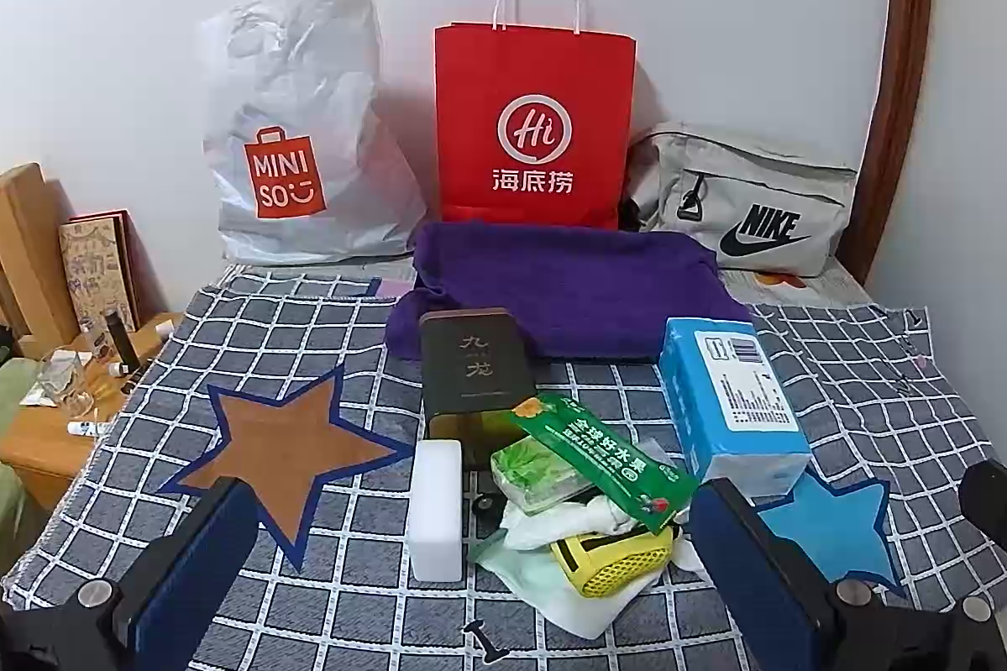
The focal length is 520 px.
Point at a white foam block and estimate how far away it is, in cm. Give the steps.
Pixel: (434, 522)
Edges: (407, 510), (462, 510)
Apparent span = 462 - 407 = 55 px
Real span ≈ 3.2 cm
Depth = focal length * real span / apparent span = 520 * 3.2 / 55 = 30.3 cm
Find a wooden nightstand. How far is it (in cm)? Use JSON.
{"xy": [38, 447], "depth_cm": 54.9}
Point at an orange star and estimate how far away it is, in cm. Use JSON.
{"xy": [285, 447], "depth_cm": 38.1}
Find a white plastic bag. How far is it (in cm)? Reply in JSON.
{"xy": [313, 177], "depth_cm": 51.2}
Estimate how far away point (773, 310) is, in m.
0.558
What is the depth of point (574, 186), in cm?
60.4
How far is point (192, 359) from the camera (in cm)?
46.3
